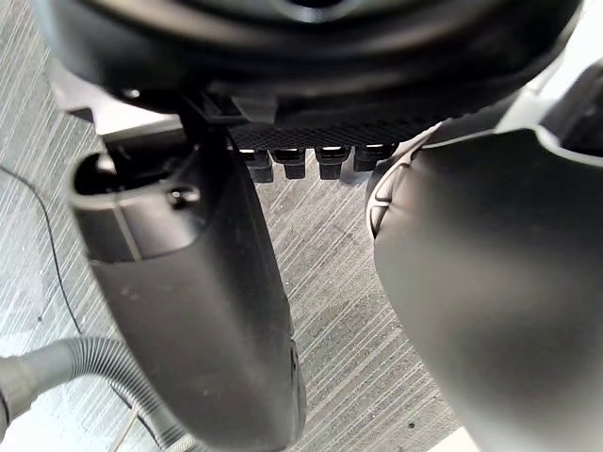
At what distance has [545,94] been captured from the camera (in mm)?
144

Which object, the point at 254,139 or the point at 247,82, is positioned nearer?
the point at 247,82

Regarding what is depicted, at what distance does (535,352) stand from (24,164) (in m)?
1.000

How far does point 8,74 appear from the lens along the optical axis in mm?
673

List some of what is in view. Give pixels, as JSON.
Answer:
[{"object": "grey corrugated hose", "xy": [57, 372]}]

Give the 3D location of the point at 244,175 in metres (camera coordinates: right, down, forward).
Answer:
(-0.013, -0.011, 0.060)

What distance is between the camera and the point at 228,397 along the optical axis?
0.056 m

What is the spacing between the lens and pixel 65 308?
0.736m

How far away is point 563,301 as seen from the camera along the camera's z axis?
3.44 inches

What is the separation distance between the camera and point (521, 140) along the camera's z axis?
133 millimetres

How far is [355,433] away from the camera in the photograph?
25.81 inches

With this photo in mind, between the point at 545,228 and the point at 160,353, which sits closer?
the point at 160,353

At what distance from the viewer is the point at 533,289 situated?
95 mm

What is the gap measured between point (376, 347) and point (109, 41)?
666 millimetres

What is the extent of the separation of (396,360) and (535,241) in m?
0.584

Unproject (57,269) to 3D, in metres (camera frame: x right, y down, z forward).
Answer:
(-0.635, 0.105, 0.723)

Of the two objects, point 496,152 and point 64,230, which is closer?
point 496,152

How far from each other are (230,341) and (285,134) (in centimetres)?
5.3
